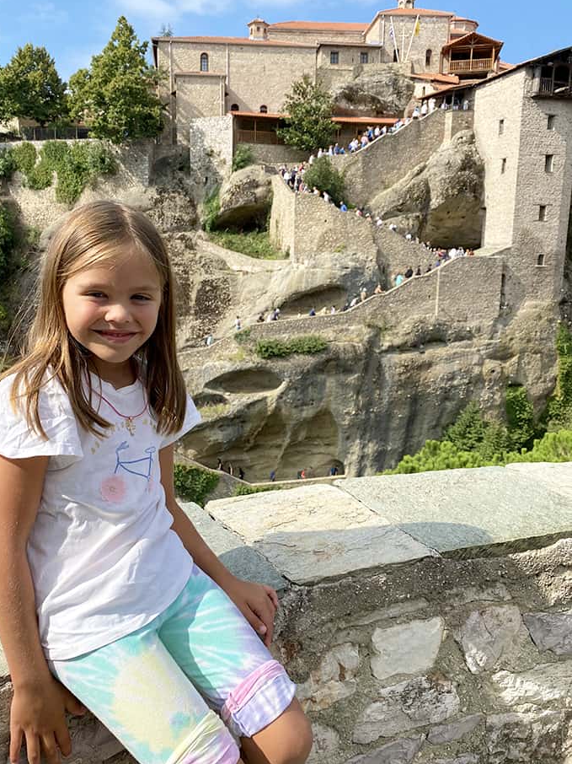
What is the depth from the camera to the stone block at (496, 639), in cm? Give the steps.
Opposite edges: (460, 648), (525, 625)
Real size across the view: about 24.5 cm
Size in pixels = sqrt((525 - 460)^2 + (648 - 625)^2) = 69 px
Focal length: about 620 px
Depth = focal length * real size / size in pixels = 620 * 24.5 / 69 = 220.1 cm
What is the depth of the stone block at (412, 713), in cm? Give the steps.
Opposite edges: (352, 732), (459, 698)
Real size across the view: about 37.7 cm
Size in pixels = sqrt((459 - 352)^2 + (732 - 698)^2) = 112 px
Depth = focal length * real size / size in pixels = 620 * 37.7 / 112 = 208.7 cm
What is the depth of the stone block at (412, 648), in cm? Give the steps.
Opposite edges: (371, 638), (443, 638)
Real size across the view: about 24.3 cm
Size in pixels = 443 - 371 = 72 px
Depth = focal length * real size / size in pixels = 620 * 24.3 / 72 = 209.2 cm
